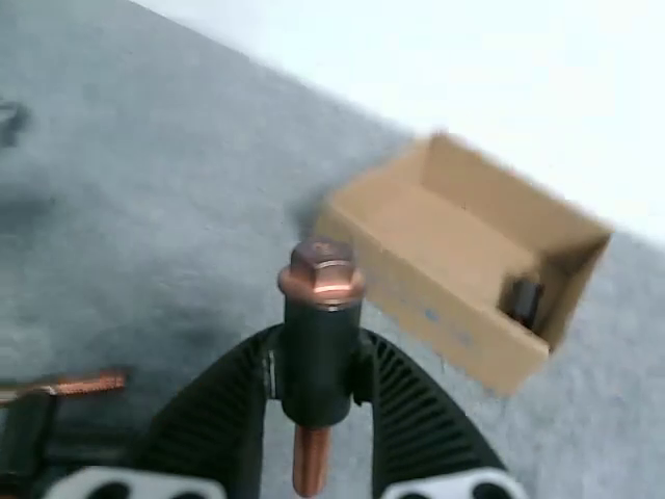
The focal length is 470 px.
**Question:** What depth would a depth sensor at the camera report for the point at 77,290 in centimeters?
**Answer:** 25.3 cm

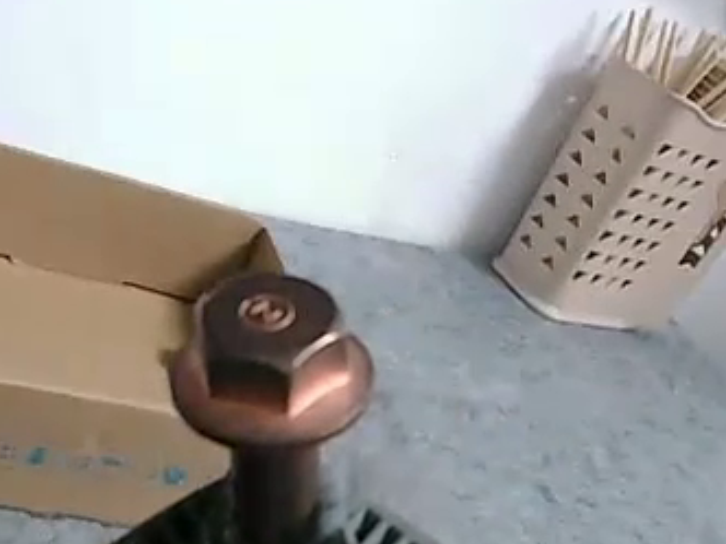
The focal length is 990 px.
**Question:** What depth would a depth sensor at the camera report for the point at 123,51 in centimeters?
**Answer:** 47.9 cm

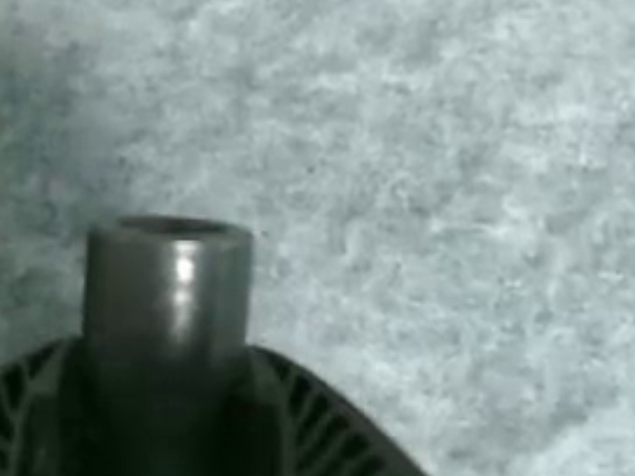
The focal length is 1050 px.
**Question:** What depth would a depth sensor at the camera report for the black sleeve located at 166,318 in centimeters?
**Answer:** 11.3 cm

